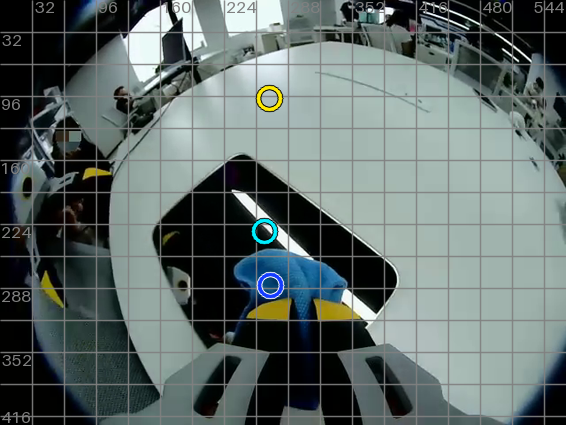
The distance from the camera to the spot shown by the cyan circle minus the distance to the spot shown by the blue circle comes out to 46 mm.
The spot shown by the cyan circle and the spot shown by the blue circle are 58 mm apart.
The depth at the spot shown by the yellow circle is 311 mm.
